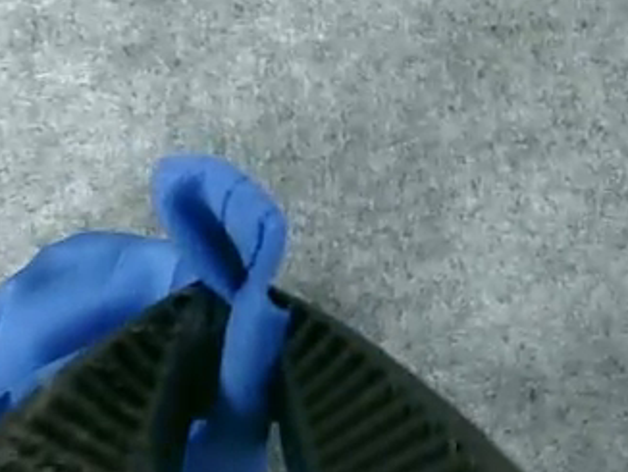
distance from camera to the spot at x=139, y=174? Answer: Approx. 0.251 metres
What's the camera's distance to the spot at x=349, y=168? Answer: Approx. 0.245 metres
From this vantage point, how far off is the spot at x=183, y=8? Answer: Approx. 0.249 metres
